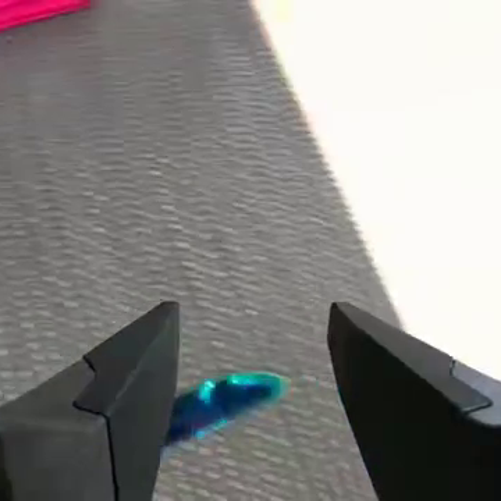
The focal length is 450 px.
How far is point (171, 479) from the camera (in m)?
0.20
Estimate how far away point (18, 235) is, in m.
0.22
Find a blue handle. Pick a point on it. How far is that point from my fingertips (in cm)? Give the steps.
Where the fingertips would meet: at (268, 328), depth ≈ 10.9 cm
Blue handle: at (226, 398), depth ≈ 21.4 cm
Forward = object depth − fingertip depth = 21.4 − 10.9 = 10.5 cm
Right of the fingertips ≈ -1.0 cm
Down from the fingertips ≈ 5.1 cm
Distance = √(forward² + right² + down²) = √(10.5² + (-1.0)² + 5.1²) = 11.7 cm
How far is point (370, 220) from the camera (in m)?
0.25
